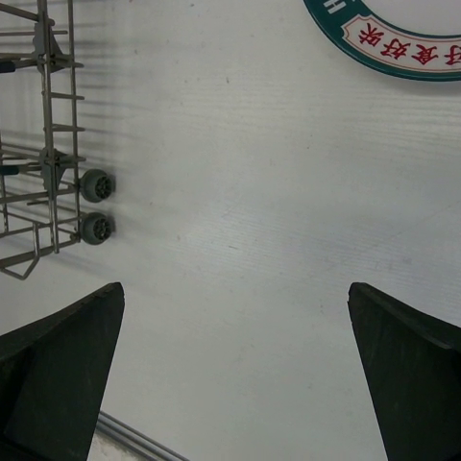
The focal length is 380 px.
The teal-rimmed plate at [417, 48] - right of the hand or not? Yep
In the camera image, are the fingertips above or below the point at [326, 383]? Above
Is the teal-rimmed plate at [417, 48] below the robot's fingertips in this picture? Nope
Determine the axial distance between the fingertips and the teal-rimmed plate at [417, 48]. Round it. About 6 inches
